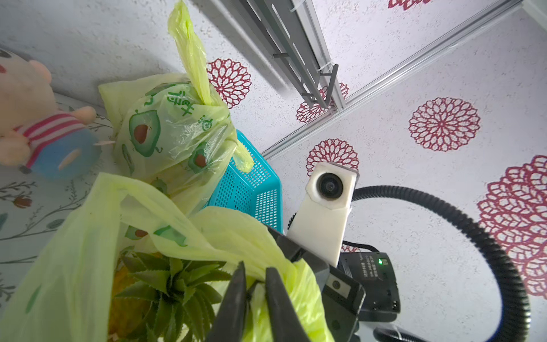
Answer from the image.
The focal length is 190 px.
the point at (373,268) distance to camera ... 22.0 cm
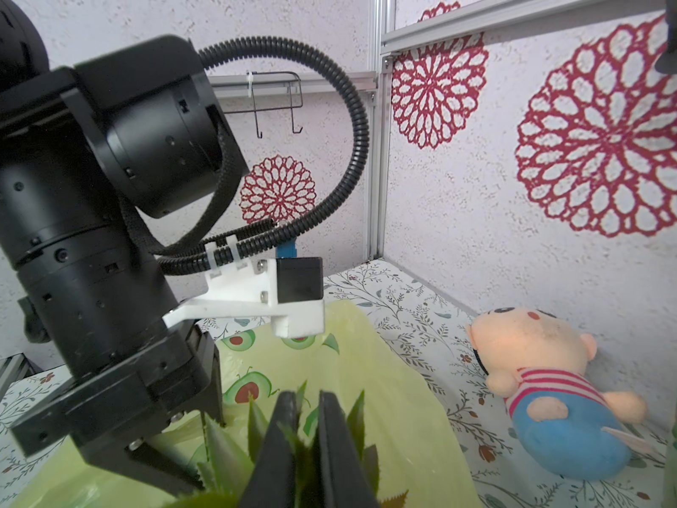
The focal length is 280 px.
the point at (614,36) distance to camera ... 33.1 cm
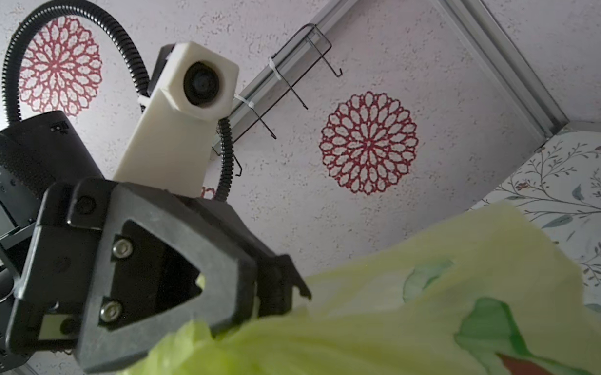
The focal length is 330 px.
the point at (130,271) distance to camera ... 11.7 cm
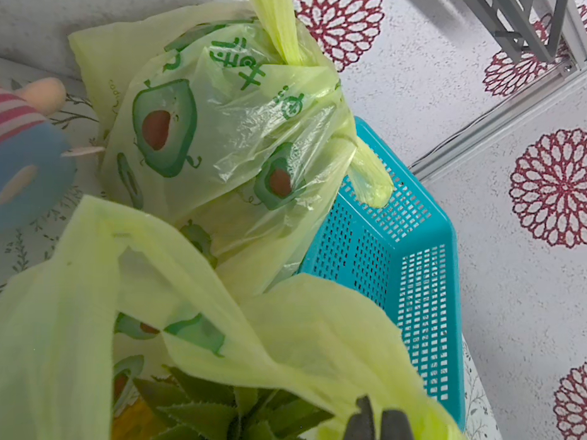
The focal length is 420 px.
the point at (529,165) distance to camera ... 72.7 cm
